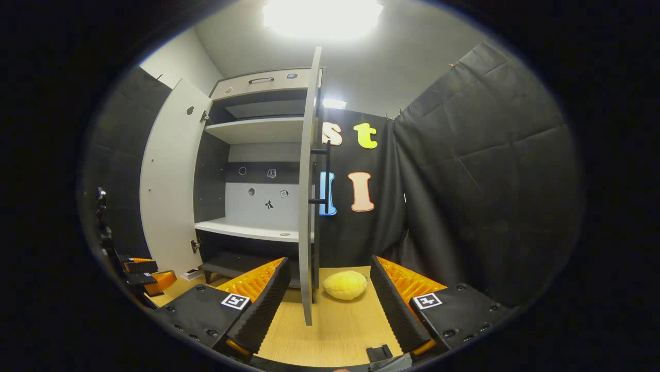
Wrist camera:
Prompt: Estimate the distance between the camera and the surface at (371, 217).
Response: approx. 108.9 cm

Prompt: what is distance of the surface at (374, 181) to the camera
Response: approx. 111.7 cm

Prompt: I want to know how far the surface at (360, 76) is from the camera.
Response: approx. 148.6 cm

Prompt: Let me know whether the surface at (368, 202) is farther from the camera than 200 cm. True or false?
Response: false

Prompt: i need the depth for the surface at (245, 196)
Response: approx. 73.3 cm

